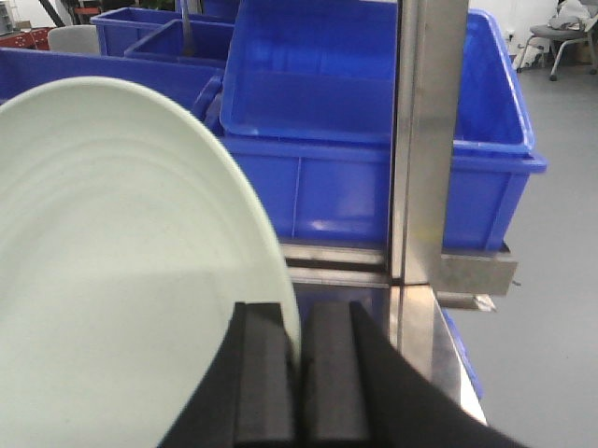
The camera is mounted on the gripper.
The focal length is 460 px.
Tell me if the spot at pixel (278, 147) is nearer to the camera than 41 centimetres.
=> nope
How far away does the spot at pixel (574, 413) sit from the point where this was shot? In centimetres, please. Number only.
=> 133.3
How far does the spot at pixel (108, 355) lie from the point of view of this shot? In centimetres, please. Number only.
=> 16.5
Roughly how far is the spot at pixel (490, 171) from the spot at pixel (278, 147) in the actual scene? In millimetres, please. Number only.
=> 293
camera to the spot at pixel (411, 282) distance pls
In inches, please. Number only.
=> 25.0
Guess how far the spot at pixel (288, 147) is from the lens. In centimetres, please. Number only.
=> 61.3
